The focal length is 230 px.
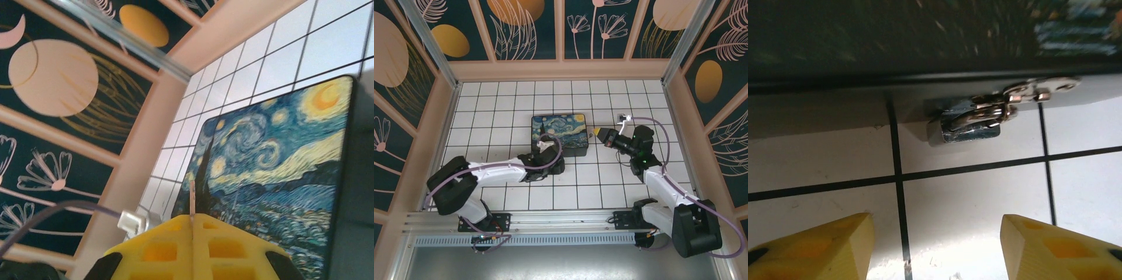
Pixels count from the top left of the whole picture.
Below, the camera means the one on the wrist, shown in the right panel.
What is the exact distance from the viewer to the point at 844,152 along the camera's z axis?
12.1 cm

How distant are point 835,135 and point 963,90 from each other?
0.09 m

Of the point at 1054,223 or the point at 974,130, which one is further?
the point at 1054,223

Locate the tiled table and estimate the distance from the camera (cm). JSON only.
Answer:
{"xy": [970, 192], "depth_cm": 13.9}

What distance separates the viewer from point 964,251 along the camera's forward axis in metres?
0.14

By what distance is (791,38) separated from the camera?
0.130 ft

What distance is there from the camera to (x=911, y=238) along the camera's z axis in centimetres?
12.7

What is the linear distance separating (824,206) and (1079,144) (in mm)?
169

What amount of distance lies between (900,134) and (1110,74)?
0.10m

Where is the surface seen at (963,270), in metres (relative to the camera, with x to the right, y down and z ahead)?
(0.018, 0.076, 0.134)

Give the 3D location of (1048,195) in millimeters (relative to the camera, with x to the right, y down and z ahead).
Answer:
(77, 36, 154)

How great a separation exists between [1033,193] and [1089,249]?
0.09m

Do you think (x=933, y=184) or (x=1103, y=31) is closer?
(x=1103, y=31)

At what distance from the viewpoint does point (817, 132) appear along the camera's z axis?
4.64 inches

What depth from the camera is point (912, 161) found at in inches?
5.13

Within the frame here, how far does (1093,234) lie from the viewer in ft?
0.53

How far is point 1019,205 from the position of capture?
14.7cm

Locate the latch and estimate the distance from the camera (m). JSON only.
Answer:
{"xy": [1033, 92], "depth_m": 0.066}

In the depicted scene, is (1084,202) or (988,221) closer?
(988,221)
